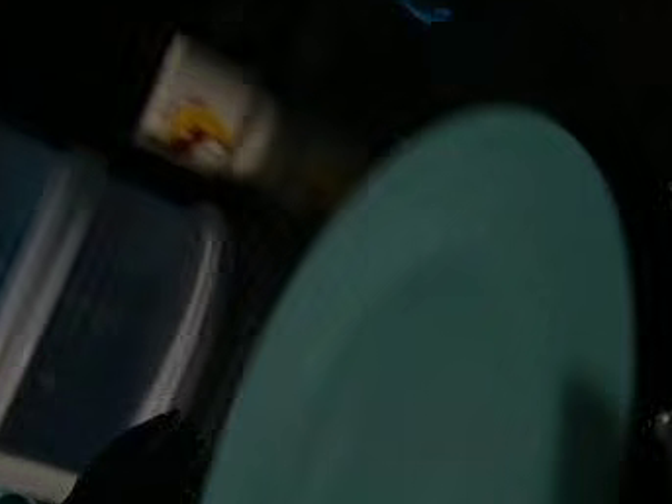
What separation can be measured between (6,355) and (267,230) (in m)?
0.163

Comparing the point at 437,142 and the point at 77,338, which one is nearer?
the point at 437,142

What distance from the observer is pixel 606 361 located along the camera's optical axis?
0.547 ft

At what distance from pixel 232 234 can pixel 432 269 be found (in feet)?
0.982

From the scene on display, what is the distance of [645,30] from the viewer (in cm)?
21.9

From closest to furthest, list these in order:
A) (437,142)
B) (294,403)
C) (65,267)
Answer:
(437,142)
(294,403)
(65,267)

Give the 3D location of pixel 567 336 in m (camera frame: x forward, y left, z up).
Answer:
(0.183, -0.054, -0.020)

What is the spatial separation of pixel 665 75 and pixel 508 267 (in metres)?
0.063

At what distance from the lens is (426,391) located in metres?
0.238

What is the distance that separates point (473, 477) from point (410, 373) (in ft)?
0.197

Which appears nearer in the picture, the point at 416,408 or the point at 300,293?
the point at 416,408

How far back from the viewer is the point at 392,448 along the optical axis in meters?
0.242

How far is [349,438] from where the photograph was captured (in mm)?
270

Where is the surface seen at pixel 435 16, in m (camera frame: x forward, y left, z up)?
(0.368, -0.045, 0.106)

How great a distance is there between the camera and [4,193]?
52.8cm

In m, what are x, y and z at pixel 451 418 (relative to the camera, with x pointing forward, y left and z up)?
(0.218, -0.032, -0.046)

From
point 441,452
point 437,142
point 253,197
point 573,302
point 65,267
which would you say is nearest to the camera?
point 573,302

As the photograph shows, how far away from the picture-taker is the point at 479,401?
20.9 cm

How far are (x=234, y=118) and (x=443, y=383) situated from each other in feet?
1.192

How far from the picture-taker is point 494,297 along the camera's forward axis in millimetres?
222

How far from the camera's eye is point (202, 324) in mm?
494

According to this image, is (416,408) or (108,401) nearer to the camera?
(416,408)

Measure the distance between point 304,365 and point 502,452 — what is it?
0.446ft
